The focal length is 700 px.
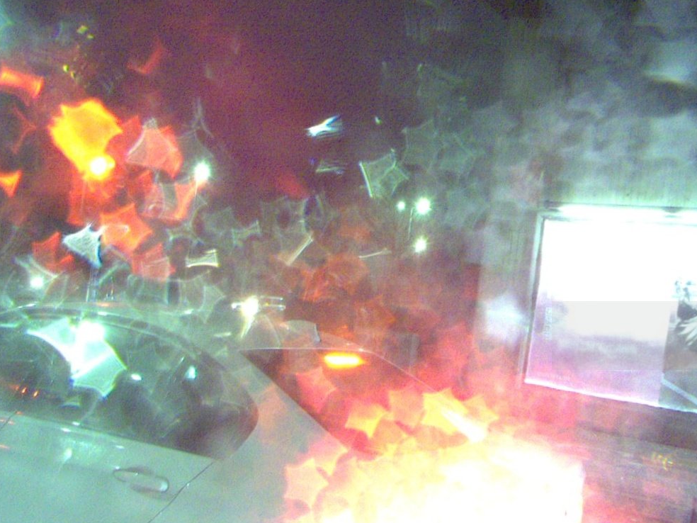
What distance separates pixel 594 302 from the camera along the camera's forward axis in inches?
413

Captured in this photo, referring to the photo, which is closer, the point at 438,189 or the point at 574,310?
the point at 574,310

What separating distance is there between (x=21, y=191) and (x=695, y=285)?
133 ft

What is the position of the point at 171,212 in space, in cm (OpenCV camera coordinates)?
(-1736, -450, 6847)

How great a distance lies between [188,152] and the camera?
77.4m

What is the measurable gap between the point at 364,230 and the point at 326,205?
9597 millimetres

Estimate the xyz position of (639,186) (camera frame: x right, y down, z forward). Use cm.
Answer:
(426, -106, 1051)

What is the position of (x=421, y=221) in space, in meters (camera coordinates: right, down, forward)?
(3.75, -1.94, 36.33)

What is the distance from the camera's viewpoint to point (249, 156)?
1128 inches

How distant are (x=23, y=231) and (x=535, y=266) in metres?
49.3

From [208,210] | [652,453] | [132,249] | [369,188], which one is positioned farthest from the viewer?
[208,210]

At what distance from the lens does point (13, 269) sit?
50010 mm

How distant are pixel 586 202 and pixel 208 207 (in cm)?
6843

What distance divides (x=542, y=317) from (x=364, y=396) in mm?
8416

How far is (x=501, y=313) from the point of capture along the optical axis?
11228mm

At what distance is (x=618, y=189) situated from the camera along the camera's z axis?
34.9 ft

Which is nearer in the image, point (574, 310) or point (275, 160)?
point (574, 310)

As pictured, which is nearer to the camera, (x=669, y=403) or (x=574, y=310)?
(x=669, y=403)

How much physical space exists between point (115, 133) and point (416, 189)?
35.3 metres

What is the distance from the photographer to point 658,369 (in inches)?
394

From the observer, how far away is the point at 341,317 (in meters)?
17.1

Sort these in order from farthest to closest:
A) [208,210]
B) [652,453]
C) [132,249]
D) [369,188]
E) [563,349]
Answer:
[208,210] > [369,188] > [132,249] > [563,349] > [652,453]

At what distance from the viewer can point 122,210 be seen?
40.4 feet
